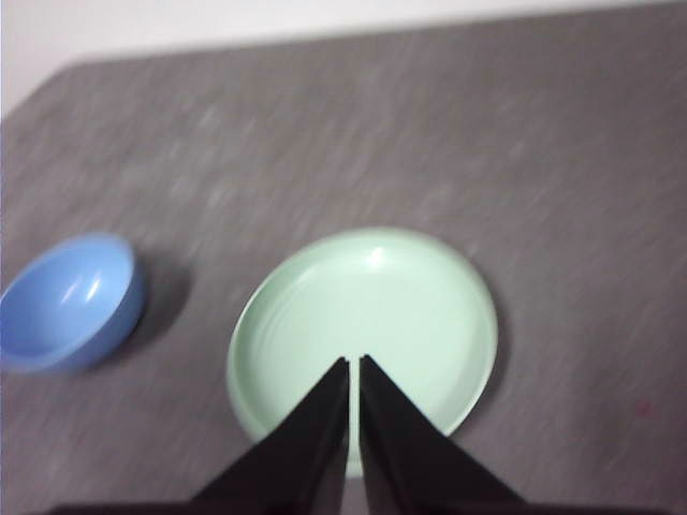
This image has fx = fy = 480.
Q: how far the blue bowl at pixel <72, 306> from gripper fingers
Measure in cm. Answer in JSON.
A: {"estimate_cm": 44.4}
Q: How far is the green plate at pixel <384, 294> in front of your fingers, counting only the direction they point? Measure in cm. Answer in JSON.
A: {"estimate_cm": 25.9}
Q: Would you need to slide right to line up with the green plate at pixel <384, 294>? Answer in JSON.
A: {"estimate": true}
